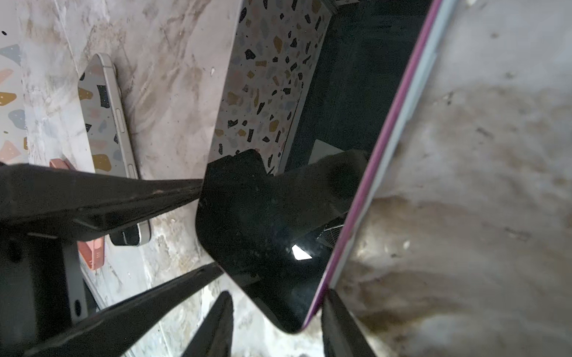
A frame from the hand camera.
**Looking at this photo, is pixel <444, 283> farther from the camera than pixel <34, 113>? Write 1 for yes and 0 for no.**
0

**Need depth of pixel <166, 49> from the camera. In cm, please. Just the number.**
14.8

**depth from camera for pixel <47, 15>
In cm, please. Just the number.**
28.1

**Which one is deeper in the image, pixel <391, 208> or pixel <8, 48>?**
pixel <8, 48>

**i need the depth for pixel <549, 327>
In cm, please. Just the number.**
6.9

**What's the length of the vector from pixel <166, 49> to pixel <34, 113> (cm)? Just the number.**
41.3

